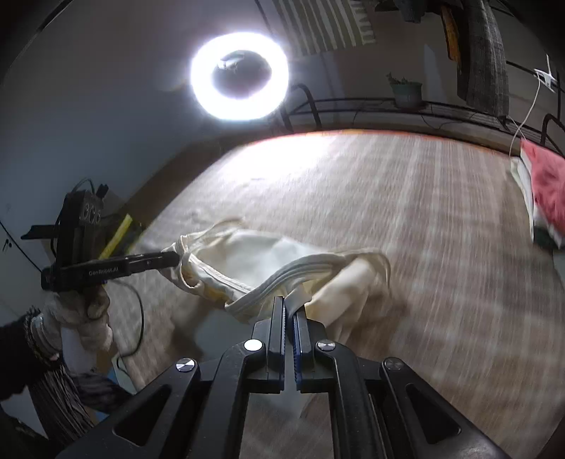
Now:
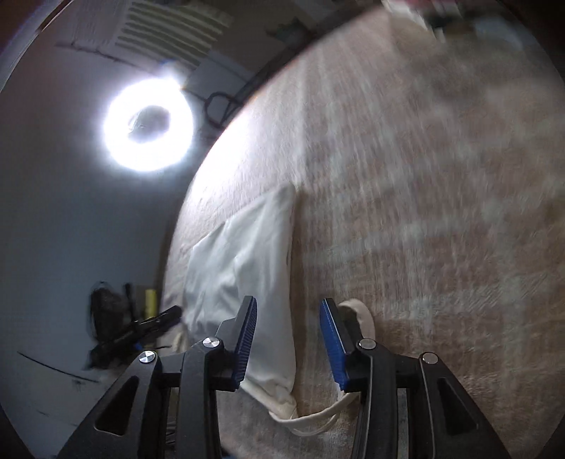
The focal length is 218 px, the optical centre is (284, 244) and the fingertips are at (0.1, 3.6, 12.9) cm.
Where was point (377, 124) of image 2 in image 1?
[459, 284]
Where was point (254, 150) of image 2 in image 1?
[340, 196]
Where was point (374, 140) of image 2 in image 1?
[451, 295]
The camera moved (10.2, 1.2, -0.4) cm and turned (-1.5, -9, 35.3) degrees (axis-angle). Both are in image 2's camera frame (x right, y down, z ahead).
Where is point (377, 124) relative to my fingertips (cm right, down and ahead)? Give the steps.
Same point in image 1: (459, 284)
Lens distortion: too large to triangulate
Depth by eye ≈ 12.1 cm
Right of the camera ≈ 6.3 cm
Down from the camera ≈ -8.1 cm
From the fingertips = (right, down, depth) − fingertips = (6.3, -8.1, 12.1) − (0.1, 3.6, 12.9) = (6.2, -11.7, -0.8) cm
Between the fingers? no
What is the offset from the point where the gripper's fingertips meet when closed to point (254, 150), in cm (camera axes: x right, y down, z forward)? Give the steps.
Same point in image 1: (340, 196)
Lens distortion: small
Corrected for the turn = (340, 196) rotated by (1.5, 9, -35.3) degrees = (334, 153)
Disparity in x = 334 − 254 = 80 px
Pixels from centre = 334 − 284 = 50 px
Depth = (focal length × move right − pixels from centre × move ahead) ÷ disparity = (218 × 10.2 − 50 × (-0.4)) ÷ 80 = (2223.6 − (-20)) ÷ 80 = 2243.6 ÷ 80 = 28.0 cm
Right of the camera ≈ -4.2 cm
Down from the camera ≈ -13.1 cm
From the fingertips = (right, down, depth) − fingertips = (-4.2, -13.1, 28.0) − (0.1, 3.6, 12.9) = (-4.3, -16.7, 15.1) cm
Between the fingers? no
